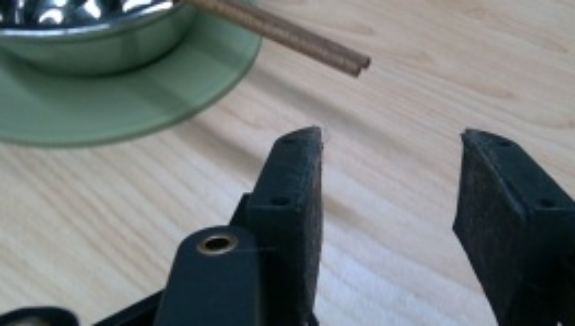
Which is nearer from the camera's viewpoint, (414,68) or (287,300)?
(287,300)

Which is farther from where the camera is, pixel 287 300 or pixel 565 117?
pixel 565 117

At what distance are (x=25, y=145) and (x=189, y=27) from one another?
0.090 meters

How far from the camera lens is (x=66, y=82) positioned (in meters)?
0.232

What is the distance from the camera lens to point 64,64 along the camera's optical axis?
216mm

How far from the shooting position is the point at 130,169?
20.5cm

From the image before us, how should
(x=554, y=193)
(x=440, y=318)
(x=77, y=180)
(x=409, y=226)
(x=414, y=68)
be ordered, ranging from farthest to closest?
(x=414, y=68) → (x=77, y=180) → (x=409, y=226) → (x=440, y=318) → (x=554, y=193)

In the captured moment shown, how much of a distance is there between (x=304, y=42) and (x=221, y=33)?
105 millimetres

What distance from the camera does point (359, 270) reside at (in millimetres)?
172

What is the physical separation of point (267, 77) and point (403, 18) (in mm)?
92

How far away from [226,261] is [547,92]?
0.711ft

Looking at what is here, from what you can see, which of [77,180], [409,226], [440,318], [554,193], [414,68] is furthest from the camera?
[414,68]

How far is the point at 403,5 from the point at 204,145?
0.151 metres

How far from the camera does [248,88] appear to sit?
0.234 metres

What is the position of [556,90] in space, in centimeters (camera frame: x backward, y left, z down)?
(-22.8, -13.9, -3.7)

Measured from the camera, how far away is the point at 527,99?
0.734ft

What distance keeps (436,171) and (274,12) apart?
138mm

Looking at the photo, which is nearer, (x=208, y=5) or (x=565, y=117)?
(x=208, y=5)

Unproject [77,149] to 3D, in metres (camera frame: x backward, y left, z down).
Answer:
(-0.213, 0.087, -0.006)

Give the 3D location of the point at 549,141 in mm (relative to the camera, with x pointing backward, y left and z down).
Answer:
(-207, -123, -10)

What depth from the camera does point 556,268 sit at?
7.1 centimetres

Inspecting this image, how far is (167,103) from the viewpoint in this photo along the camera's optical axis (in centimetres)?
22.3

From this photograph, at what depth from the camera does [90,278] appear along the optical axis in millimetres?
176
